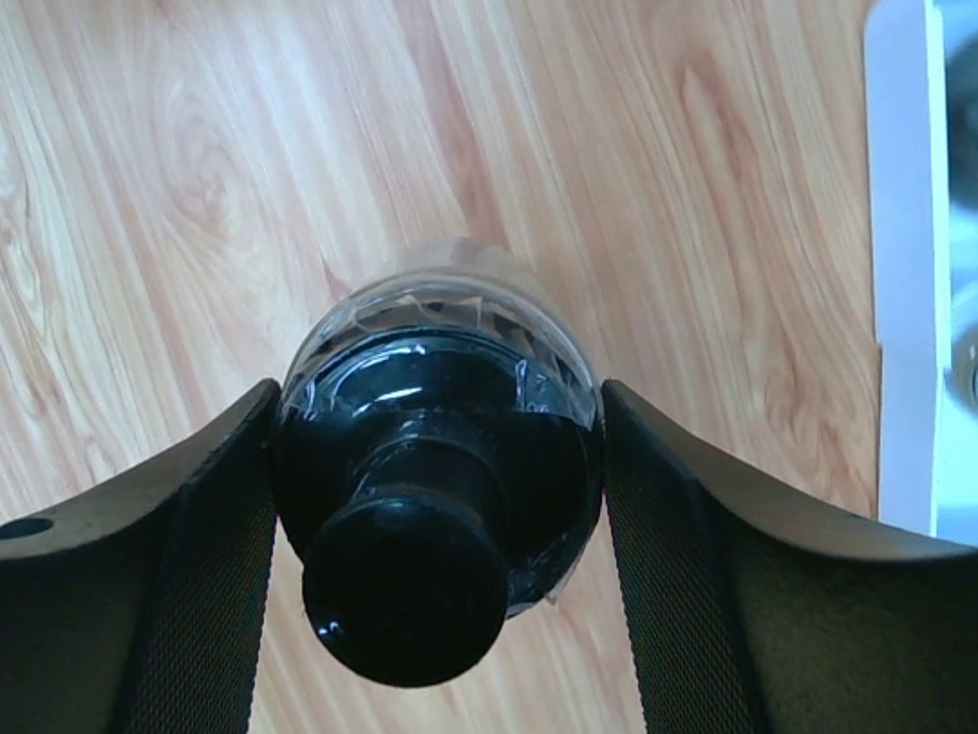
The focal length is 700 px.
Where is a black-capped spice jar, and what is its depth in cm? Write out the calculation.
Position in the image: (425, 409)
Edge pixels: (317, 324), (538, 603)
Apparent size = √((538 − 317)² + (603 − 324)²) = 356 px
Physical size ≈ 6.1 cm
Distance = focal length × physical size / apparent size = 700 × 6.1 / 356 = 12.0 cm
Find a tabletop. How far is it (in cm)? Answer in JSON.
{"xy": [154, 147], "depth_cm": 28.1}
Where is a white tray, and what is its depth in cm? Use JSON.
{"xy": [904, 237], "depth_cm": 24.3}
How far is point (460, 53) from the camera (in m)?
0.268
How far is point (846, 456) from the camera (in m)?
0.282
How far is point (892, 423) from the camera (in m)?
0.266
